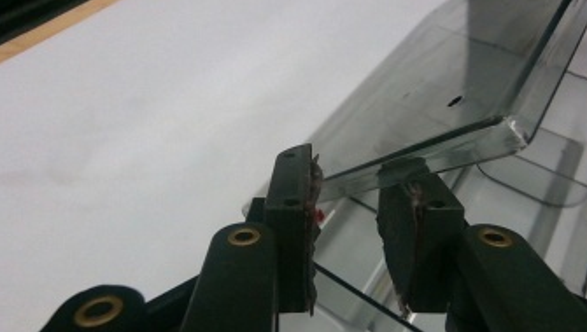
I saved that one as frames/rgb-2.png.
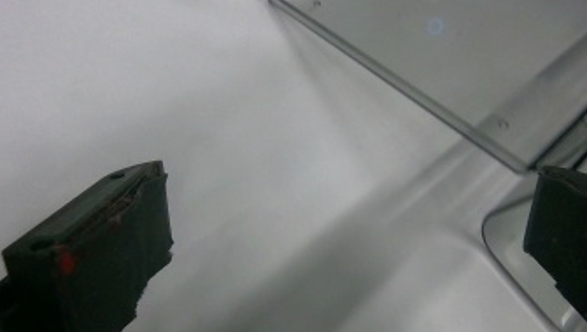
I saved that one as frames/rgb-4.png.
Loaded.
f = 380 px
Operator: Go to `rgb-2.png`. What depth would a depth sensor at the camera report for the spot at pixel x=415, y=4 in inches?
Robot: 13.6 inches.
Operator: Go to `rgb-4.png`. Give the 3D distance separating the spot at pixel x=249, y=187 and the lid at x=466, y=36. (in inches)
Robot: 5.1 inches.
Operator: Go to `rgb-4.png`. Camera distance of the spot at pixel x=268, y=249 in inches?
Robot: 4.9 inches.
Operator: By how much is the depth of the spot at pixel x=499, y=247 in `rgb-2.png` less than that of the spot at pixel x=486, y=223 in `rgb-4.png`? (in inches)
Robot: 2.8 inches.
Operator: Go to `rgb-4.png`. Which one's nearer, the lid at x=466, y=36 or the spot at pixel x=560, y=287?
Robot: The spot at pixel x=560, y=287.
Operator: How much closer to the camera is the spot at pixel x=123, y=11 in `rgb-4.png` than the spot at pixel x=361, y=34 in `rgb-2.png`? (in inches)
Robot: 6.7 inches.
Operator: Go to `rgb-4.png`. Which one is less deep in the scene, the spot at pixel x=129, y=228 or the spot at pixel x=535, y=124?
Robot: The spot at pixel x=129, y=228.
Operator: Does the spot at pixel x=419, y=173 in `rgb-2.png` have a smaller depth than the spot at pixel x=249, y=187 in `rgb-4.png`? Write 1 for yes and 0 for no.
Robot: 1
